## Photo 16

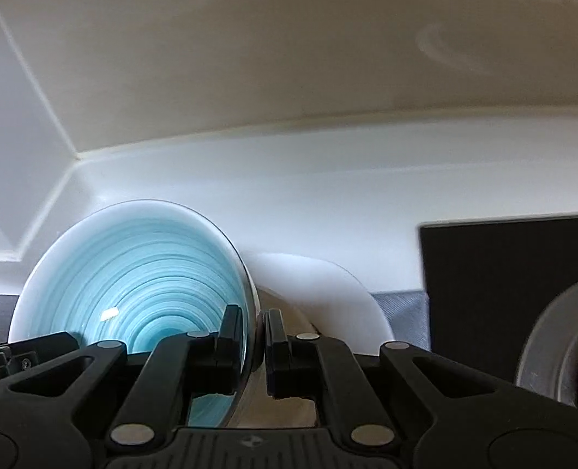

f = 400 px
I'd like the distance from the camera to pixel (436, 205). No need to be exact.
342 millimetres
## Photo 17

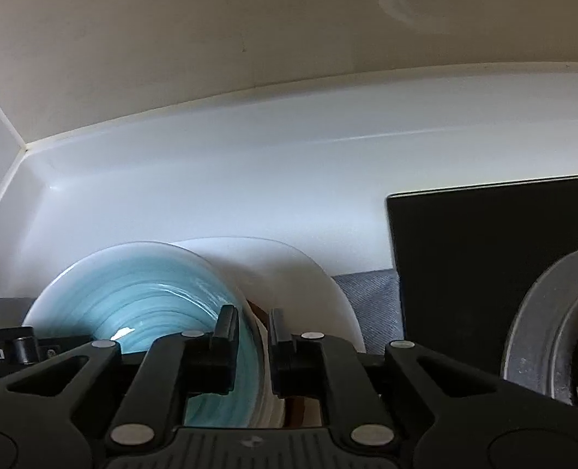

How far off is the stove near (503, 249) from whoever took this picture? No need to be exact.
252 millimetres
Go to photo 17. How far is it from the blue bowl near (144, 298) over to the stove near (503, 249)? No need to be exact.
228 millimetres
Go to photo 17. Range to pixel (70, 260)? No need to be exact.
329 millimetres
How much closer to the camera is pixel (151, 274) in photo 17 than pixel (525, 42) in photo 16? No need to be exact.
110 millimetres
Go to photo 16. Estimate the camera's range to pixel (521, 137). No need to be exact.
334 millimetres
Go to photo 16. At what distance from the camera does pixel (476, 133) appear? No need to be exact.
339 millimetres
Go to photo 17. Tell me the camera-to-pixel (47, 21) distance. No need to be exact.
264 millimetres
